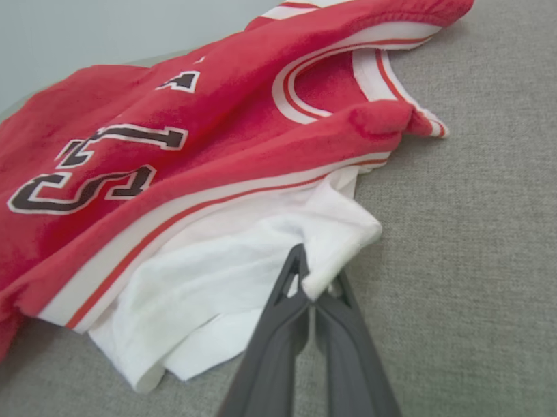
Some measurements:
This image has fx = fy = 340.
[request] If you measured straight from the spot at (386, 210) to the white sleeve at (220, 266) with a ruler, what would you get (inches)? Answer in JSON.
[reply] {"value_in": 2.8}
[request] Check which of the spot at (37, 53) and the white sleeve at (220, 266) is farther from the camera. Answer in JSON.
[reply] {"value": "spot at (37, 53)"}
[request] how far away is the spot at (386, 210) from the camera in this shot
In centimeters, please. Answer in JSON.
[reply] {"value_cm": 13.9}
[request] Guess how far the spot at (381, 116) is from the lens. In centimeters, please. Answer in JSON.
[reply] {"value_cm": 12.4}
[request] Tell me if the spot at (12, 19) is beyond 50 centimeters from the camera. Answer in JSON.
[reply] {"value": true}
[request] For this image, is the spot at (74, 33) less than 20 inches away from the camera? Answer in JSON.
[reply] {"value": false}
